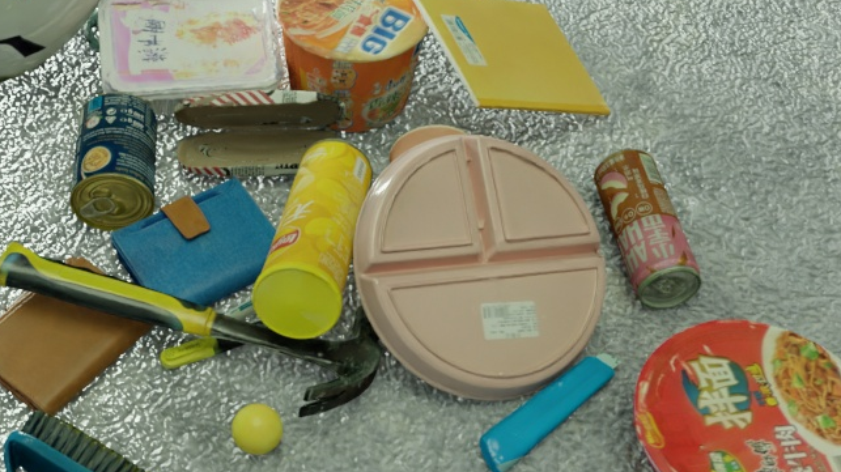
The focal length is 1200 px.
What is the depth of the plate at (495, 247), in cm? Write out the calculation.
Edges: (479, 134), (479, 399)
Actual span across the line of sight ≈ 22.0 cm
Span in pixels = 399 - 134 = 265 px
Depth = focal length * actual span / span in pixels = 1200 * 22.0 / 265 = 99.6 cm
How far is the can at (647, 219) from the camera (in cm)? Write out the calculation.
Edges: (616, 151), (675, 306)
Actual span across the line of sight ≈ 14.8 cm
Span in pixels = sqrt((675 - 616)^2 + (306 - 151)^2) = 166 px
Depth = focal length * actual span / span in pixels = 1200 * 14.8 / 166 = 107.0 cm
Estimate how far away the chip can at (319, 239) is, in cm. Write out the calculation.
Edges: (354, 145), (282, 335)
Actual span across the line of sight ≈ 17.2 cm
Span in pixels = sqrt((354 - 282)^2 + (335 - 145)^2) = 203 px
Depth = focal length * actual span / span in pixels = 1200 * 17.2 / 203 = 101.7 cm
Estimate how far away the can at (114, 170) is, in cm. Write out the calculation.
Edges: (116, 94), (111, 231)
Actual span across the line of sight ≈ 12.6 cm
Span in pixels = sqrt((116 - 111)^2 + (231 - 94)^2) = 137 px
Depth = focal length * actual span / span in pixels = 1200 * 12.6 / 137 = 110.4 cm
